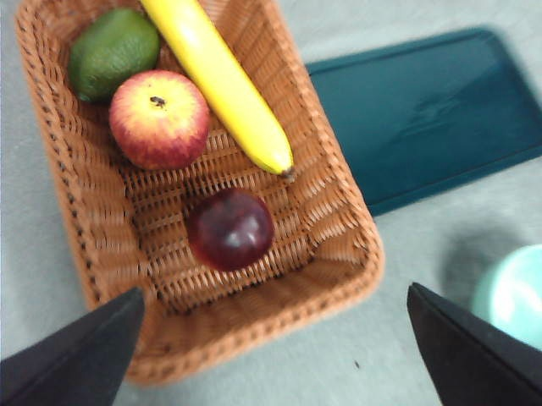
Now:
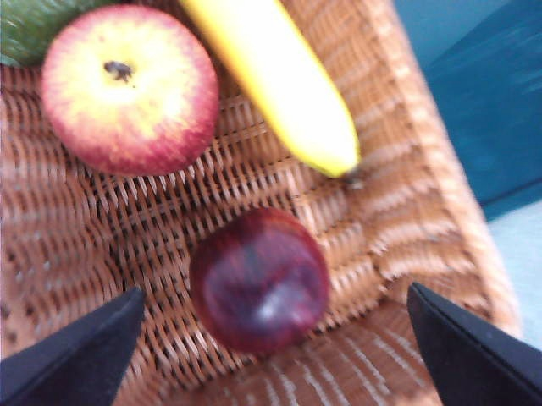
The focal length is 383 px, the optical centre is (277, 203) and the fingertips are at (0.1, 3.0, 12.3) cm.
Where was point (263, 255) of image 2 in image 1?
[234, 203]
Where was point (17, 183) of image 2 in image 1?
[86, 167]
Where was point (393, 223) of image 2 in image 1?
[315, 206]
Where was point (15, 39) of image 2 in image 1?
[92, 85]
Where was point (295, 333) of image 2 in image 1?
[251, 251]
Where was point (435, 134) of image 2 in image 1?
[333, 147]
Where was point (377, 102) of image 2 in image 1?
[302, 131]
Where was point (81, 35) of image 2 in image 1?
[137, 82]
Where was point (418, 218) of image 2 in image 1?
[328, 199]
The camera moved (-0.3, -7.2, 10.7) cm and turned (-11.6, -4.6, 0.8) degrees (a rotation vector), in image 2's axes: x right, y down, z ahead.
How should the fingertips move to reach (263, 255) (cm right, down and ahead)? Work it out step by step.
Match in image 1: (234, 203)
Lens distortion: small
Without the rotation = (234, 203) rotated by (11.6, 4.6, -0.8) degrees = (264, 125)
Disparity in y = 125 - 255 = -130 px
Pixels from centre = 125 - 203 = -78 px
Depth = (focal length × move down - pixels from centre × move ahead) / disparity = (383 × (-7.2) - (-78) × 10.7) / (-130) = (-2757.6 - (-834.6)) / (-130) = -1923 / (-130) = 14.8 cm
Right of the camera = (x - centre x) × depth / focal length = (263 - 277) × 14.8 / 383 = -0.5 cm
Down from the camera = (y - centre y) × depth / focal length = (255 - 203) × 14.8 / 383 = 2.0 cm
From the fingertips = (right, down, depth) - fingertips = (-0.5, 2.0, 14.8) - (0.1, 3.0, 12.3) = (-0.6, -1.0, 2.5) cm
Would the fingertips close on that exact spot? no
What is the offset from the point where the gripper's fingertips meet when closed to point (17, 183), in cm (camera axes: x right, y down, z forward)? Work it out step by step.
Match in image 1: (86, 167)
Lens distortion: small
Without the rotation = (86, 167) rotated by (11.6, 4.6, -0.8) degrees = (115, 91)
Disparity in x = 115 - 17 = 98 px
Pixels from centre = 115 - 277 = -162 px
Depth = (focal length × move right - pixels from centre × move ahead) / disparity = (383 × (-0.3) - (-162) × 10.7) / 98 = (-114.9 - (-1733.4)) / 98 = 1618.5 / 98 = 16.5 cm
Right of the camera = (x - centre x) × depth / focal length = (17 - 277) × 16.5 / 383 = -11.2 cm
Down from the camera = (y - centre y) × depth / focal length = (183 - 203) × 16.5 / 383 = -0.9 cm
From the fingertips = (right, down, depth) - fingertips = (-11.2, -0.9, 16.5) - (0.1, 3.0, 12.3) = (-11.3, -3.9, 4.2) cm
Would the fingertips close on that exact spot? no
